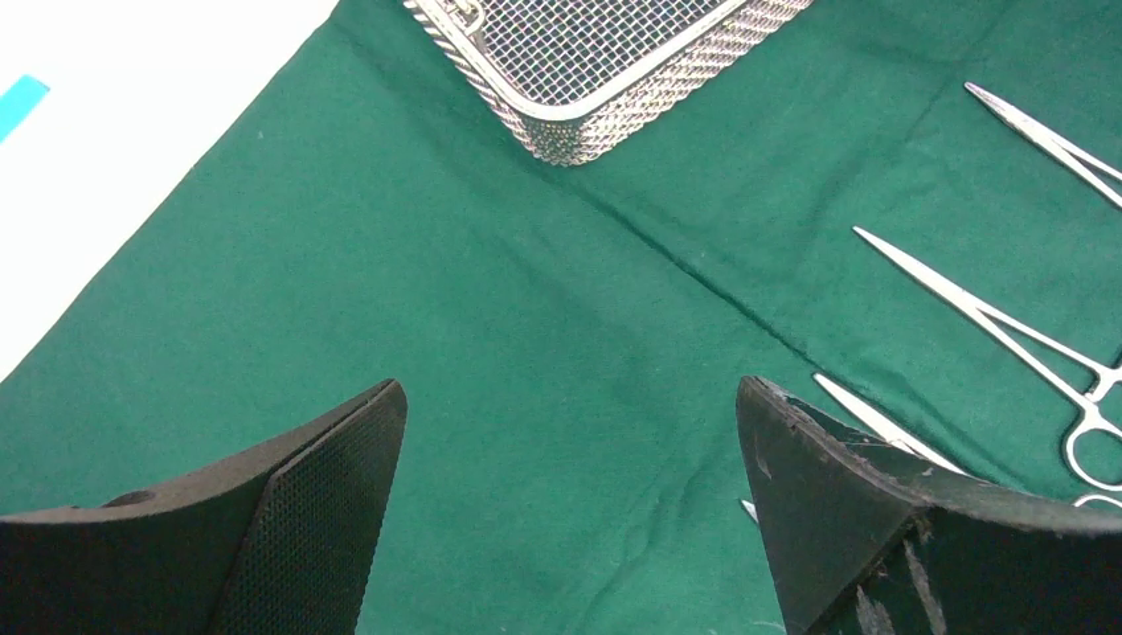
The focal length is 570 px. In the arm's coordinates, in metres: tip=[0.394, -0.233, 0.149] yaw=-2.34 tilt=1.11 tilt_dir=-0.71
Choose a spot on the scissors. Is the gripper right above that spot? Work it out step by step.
Scissors: pixel (971, 307)
Going straight down, the gripper lands at: (601, 421)
Offset right in the picture ~ 0.173 m
Offset up in the picture ~ 0.050 m
Picture right, in the arm's axes = (cos(yaw), sin(yaw)) = (cos(-2.34), sin(-2.34)) = (-0.696, -0.718)
Picture up, in the arm's axes = (-sin(yaw), cos(yaw)) = (0.718, -0.696)
Move = offset right * picture right + offset up * picture up = 0.173 * (-0.696, -0.718) + 0.050 * (0.718, -0.696) = (-0.085, -0.159) m
Goal = tip + move = (0.394, -0.233) + (-0.085, -0.159) = (0.309, -0.392) m
Distance to move = sqrt((-0.085)**2 + (-0.159)**2) = 0.180 m
Lined up (within 0.02 m)? 0.180 >= 0.02, so no
